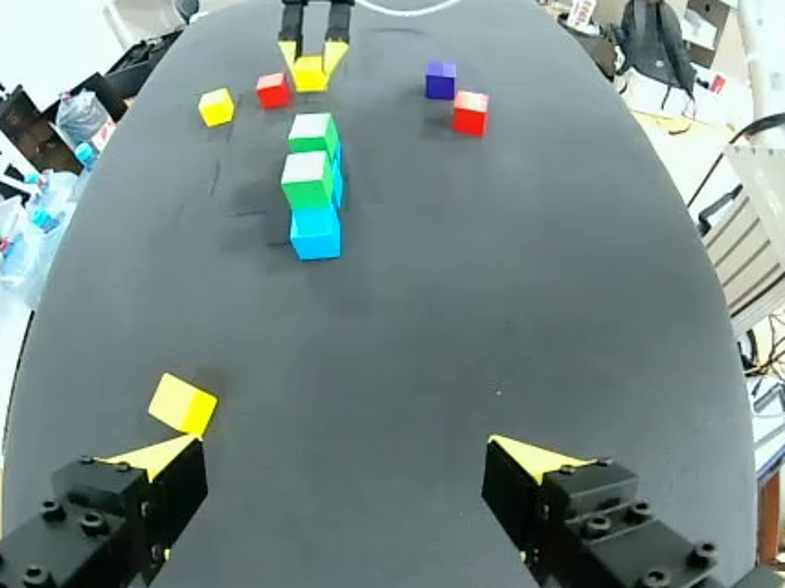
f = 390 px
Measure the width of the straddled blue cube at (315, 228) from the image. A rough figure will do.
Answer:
Around 35 mm across.
